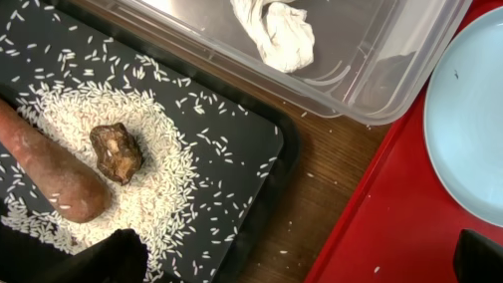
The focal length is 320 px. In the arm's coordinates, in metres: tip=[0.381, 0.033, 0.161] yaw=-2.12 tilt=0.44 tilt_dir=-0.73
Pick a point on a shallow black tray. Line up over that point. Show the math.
Shallow black tray: at (265, 137)
Going straight down, the gripper lands at: (280, 169)
Gap right in the picture ≈ -0.013 m
Gap up in the picture ≈ 0.026 m
Picture right, in the arm's axes = (cos(yaw), sin(yaw)) = (cos(-2.12), sin(-2.12)) = (-0.522, -0.853)
Picture up, in the arm's axes = (-sin(yaw), cos(yaw)) = (0.853, -0.522)
Move = gap right · picture right + gap up · picture up = -0.013 · (-0.522, -0.853) + 0.026 · (0.853, -0.522) = (0.029, -0.002) m
New position = tip + move = (0.381, 0.033) + (0.029, -0.002) = (0.410, 0.031) m
Distance to move = √(0.029² + (-0.002)²) = 0.029 m
Already lined up (within 0.02 m)? 0.029 ≥ 0.02, so no
